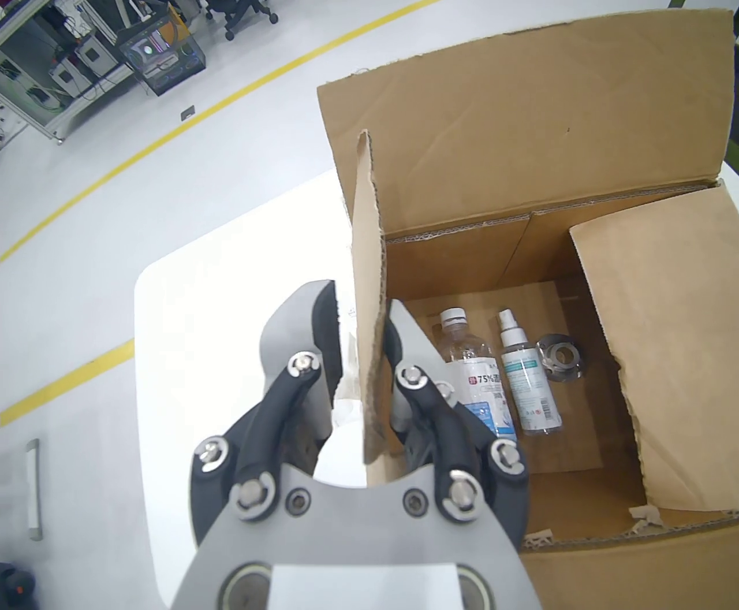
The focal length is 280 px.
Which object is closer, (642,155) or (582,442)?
(642,155)

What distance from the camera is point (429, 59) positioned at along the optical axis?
0.198 metres

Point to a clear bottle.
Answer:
(471, 370)

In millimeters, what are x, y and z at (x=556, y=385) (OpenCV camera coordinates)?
(230, 91, 313)

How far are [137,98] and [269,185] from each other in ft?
6.225

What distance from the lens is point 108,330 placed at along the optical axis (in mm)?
1368

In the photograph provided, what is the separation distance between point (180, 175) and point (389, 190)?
1913 millimetres

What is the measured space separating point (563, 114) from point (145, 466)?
66.1 centimetres

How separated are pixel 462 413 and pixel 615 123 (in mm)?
247

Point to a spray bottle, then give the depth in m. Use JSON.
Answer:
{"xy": [529, 382], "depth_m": 0.300}

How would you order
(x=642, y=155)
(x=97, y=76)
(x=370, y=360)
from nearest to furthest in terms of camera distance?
(x=370, y=360), (x=642, y=155), (x=97, y=76)

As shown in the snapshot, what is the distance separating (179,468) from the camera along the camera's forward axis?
0.397 m

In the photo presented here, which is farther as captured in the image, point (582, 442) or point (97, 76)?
point (97, 76)

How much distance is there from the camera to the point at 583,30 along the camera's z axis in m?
0.177

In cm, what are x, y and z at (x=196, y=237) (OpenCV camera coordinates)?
(-85.3, -36.4, 141.8)

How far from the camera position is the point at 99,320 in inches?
55.32

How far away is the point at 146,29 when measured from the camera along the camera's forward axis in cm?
170.5

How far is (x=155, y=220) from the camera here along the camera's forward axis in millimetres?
1541

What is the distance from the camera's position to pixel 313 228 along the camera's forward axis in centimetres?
47.6

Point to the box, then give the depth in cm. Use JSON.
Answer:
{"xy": [520, 144], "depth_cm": 19.8}
